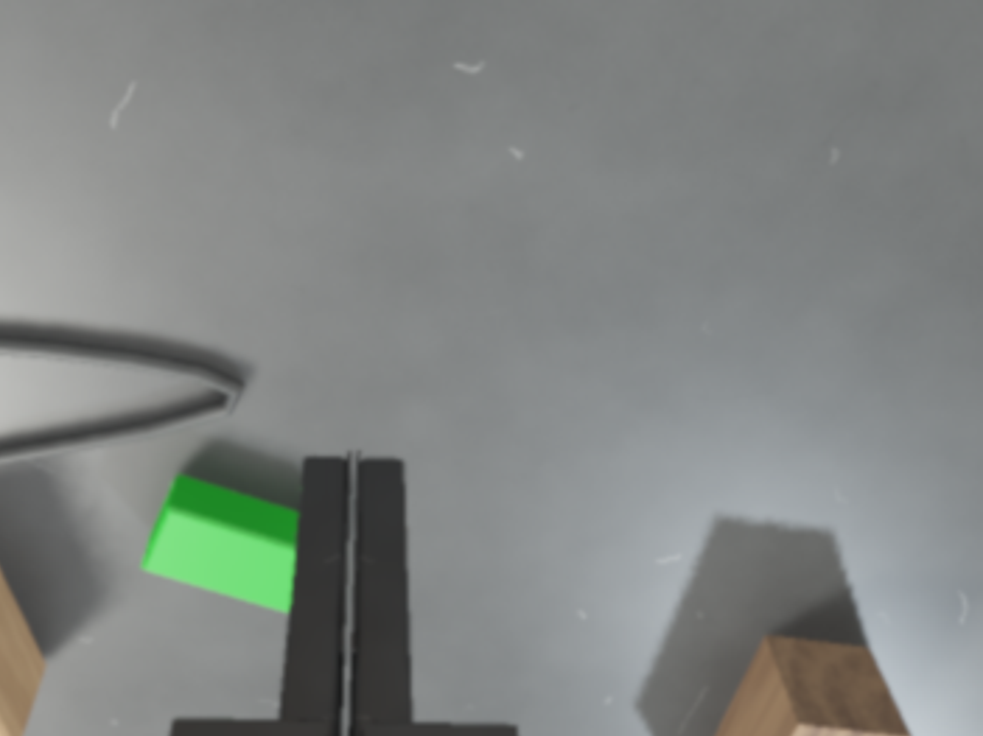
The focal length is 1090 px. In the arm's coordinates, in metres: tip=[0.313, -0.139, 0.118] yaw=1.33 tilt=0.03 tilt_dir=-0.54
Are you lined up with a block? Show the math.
Block: at (225, 541)
Spot straight below the gripper: (365, 205)
Offset right in the image ≈ -0.034 m
Offset up in the image ≈ -0.094 m
Image right, in the arm's axes = (cos(yaw), sin(yaw)) = (cos(1.33), sin(1.33)) = (0.238, 0.971)
Image up, in the arm's axes = (-sin(yaw), cos(yaw)) = (-0.971, 0.238)
Move = offset right × image right + offset up × image up = -0.034 × (0.238, 0.971) + (-0.094) × (-0.971, 0.238) = (0.083, -0.055) m
Target = tip + move = (0.313, -0.139) + (0.083, -0.055) = (0.396, -0.194) m
Distance to move = √(0.083² + (-0.055)²) = 0.100 m
Lined up (within 0.02 m)? 0.100 ≥ 0.02, so no
